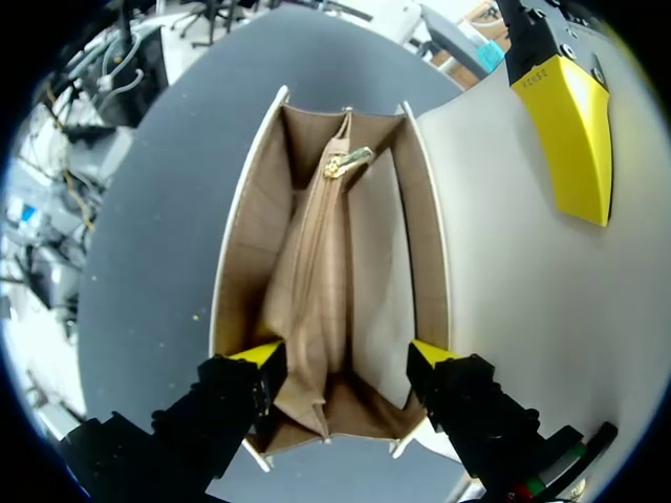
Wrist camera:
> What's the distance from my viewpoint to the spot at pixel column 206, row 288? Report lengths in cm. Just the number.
15.9
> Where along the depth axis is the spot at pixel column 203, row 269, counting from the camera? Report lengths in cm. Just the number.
16.0
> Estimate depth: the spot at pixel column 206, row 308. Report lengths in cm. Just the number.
15.7
